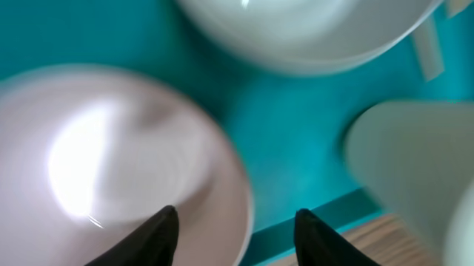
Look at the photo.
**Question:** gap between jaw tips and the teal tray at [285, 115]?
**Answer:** 0.071 m.

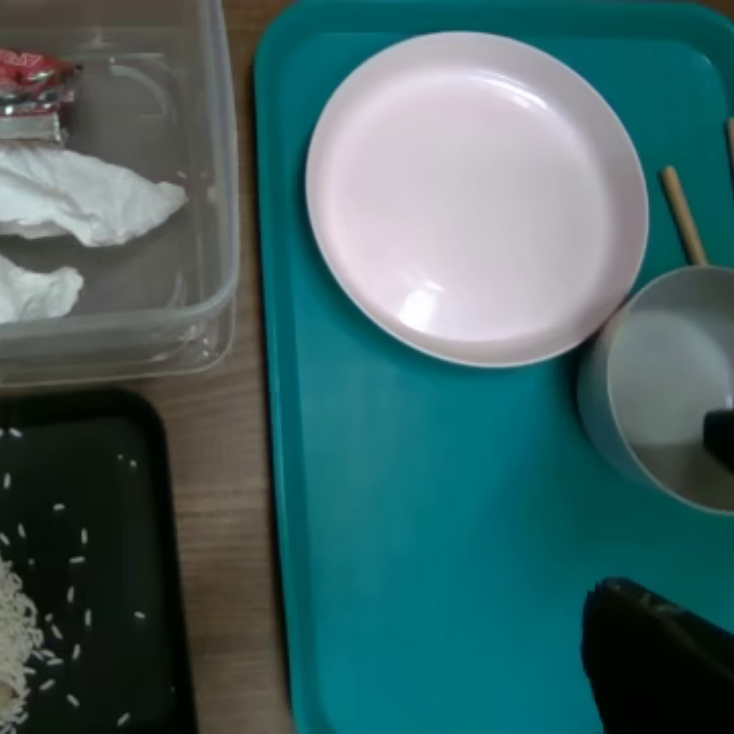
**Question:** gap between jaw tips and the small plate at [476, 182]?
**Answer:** 0.328 m.

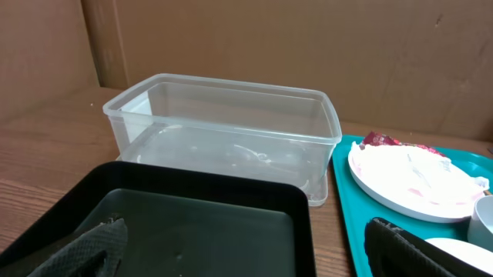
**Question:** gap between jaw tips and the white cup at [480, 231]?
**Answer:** 0.320 m.

